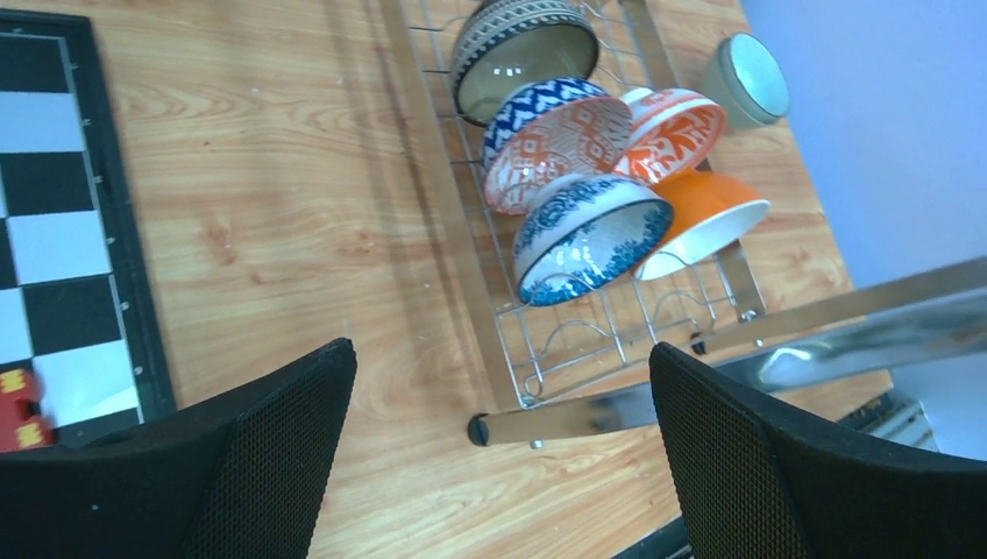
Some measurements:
[request] On which side, left or right, of the fingers is the chequered board at x=73, y=296?
[reply] left
[request] how far ahead along the gripper direction is the bowl at x=577, y=256
[reply] 19.0cm
[request] How far do I shift left or right to line up with the bowl at x=577, y=256?
[reply] right 5.6cm
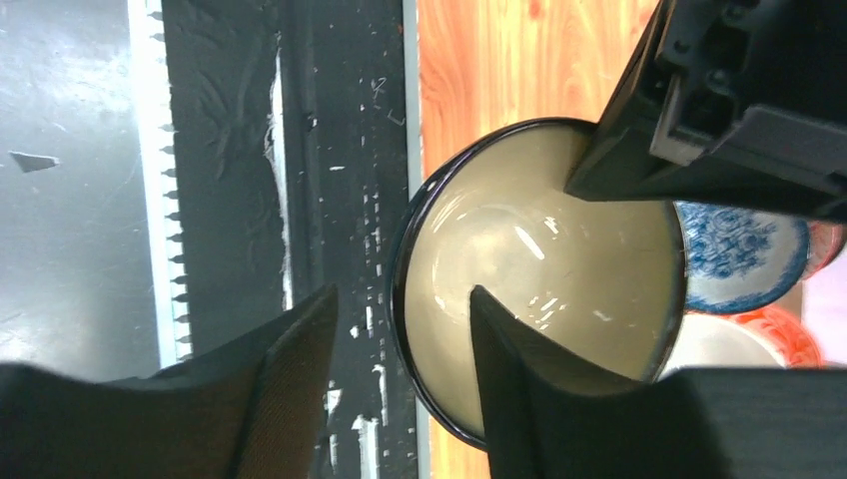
[request] On which side, left or right, of the fingers is the blue-white bowl at x=745, y=243?
[reply] right
[request] how far ahead along the gripper direction is the blue-white bowl at x=745, y=243
[reply] 15.1cm
